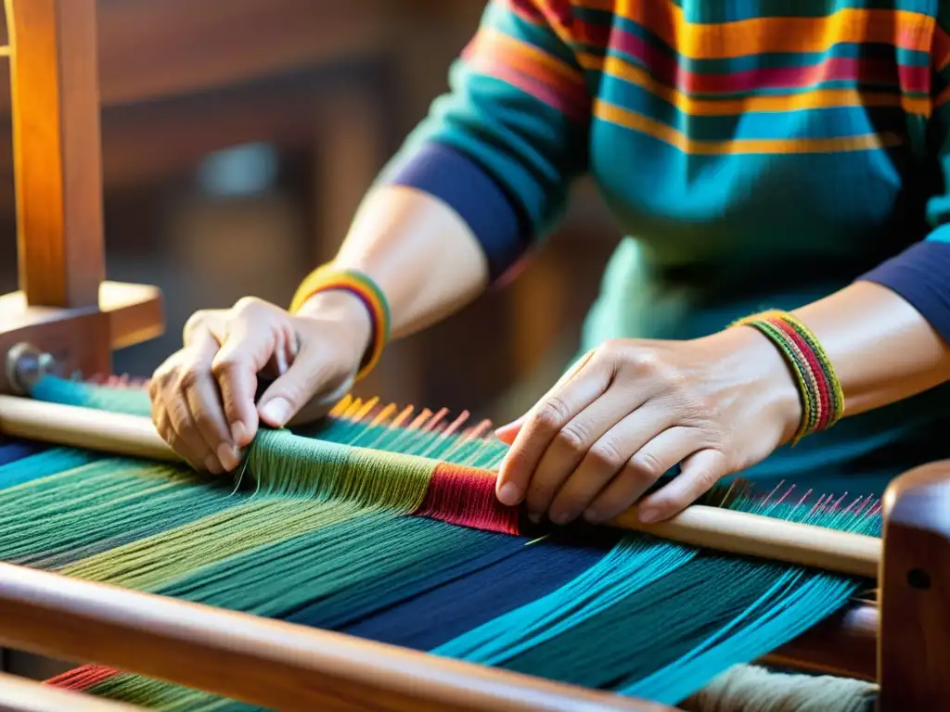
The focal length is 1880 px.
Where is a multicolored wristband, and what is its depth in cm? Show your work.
Position in the image: (803, 369)
Endpoints: (774, 311), (833, 425)
Size in pixels = sqrt((833 - 774)^2 + (425 - 311)^2) = 128 px
Physical size ≈ 6.0 cm
Depth = focal length * physical size / size in pixels = 1880 * 6.0 / 128 = 88.1 cm
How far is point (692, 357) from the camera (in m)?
0.866
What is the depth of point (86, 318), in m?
1.081
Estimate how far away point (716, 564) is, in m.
0.807
